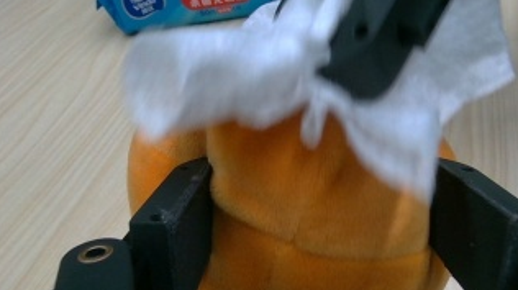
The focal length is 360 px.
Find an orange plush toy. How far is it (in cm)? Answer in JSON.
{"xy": [325, 277], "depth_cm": 7.7}
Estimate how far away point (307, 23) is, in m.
0.068
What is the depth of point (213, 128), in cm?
8.1
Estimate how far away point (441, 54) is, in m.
0.094
